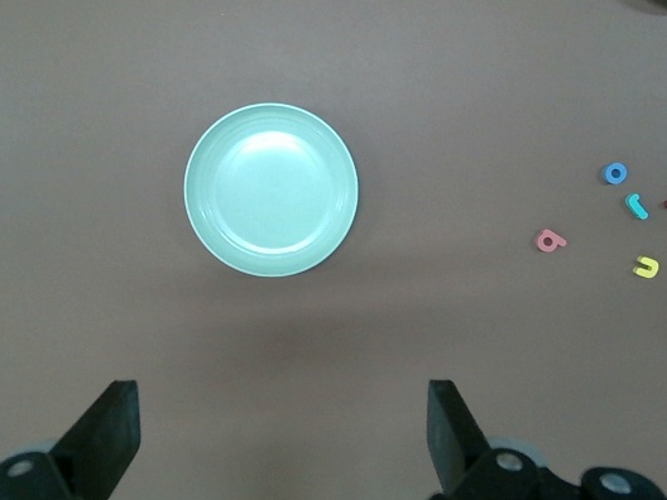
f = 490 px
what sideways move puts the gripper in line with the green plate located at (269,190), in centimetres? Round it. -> 4 cm to the left.
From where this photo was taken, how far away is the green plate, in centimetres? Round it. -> Approx. 57 cm.
